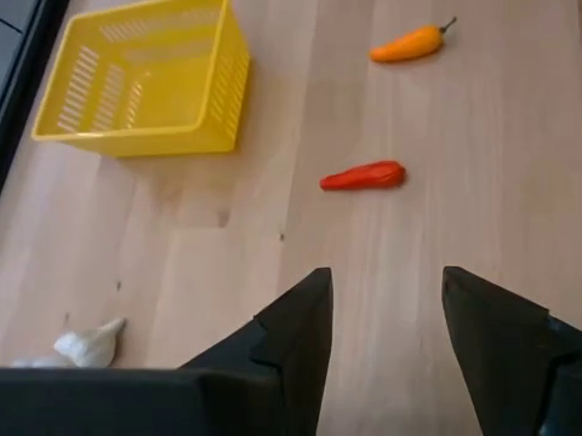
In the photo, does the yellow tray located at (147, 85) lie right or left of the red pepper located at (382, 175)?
left
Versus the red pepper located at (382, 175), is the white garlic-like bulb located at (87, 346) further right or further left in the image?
left
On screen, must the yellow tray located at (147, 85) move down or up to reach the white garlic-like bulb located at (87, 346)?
down
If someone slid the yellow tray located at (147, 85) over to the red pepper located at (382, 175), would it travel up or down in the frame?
down
